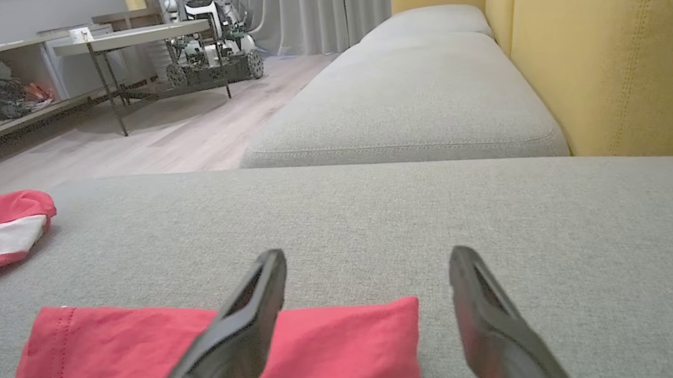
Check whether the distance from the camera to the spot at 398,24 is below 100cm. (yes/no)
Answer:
no
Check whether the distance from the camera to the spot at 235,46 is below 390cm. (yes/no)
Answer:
yes
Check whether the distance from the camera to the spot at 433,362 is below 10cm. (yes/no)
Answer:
no
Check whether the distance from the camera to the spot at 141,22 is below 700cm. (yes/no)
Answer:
yes
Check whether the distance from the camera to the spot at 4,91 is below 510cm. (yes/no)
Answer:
yes
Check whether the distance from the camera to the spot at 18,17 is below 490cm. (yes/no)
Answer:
yes
